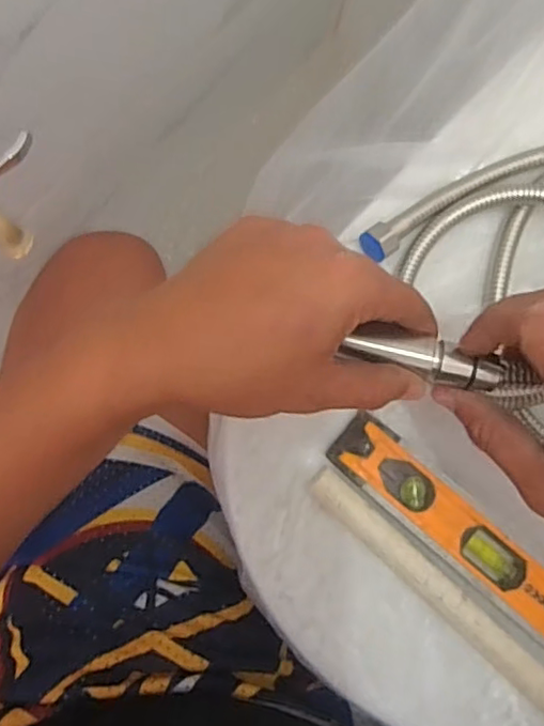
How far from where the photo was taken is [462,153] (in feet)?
1.367

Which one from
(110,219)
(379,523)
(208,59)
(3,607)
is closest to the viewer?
(379,523)

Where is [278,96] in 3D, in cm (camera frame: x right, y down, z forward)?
(0.7, -37.3, 83.2)

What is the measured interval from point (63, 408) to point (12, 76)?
292 mm

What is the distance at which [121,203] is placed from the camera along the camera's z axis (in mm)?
704

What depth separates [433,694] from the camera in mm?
394

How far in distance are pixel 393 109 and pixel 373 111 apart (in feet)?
0.054

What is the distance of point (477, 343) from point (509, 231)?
152 millimetres

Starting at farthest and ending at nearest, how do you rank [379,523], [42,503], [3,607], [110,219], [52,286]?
[110,219], [52,286], [3,607], [379,523], [42,503]

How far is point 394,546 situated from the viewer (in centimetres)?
38.3

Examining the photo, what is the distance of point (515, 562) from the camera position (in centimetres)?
39.7

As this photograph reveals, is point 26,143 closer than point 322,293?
No

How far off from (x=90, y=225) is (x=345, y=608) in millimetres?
484

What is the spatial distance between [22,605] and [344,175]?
365 millimetres

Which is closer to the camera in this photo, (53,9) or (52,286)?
(53,9)

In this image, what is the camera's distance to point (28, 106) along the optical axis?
45.4cm

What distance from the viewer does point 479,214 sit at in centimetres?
42.8

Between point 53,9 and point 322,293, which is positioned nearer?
point 322,293

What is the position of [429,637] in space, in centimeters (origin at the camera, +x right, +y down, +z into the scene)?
(9.2, 16.2, 39.7)

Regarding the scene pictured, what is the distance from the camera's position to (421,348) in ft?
1.014

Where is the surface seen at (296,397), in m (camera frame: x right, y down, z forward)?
(0.009, 0.013, 0.265)

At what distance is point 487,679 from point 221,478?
0.194 meters

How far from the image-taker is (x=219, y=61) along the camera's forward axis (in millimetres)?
649
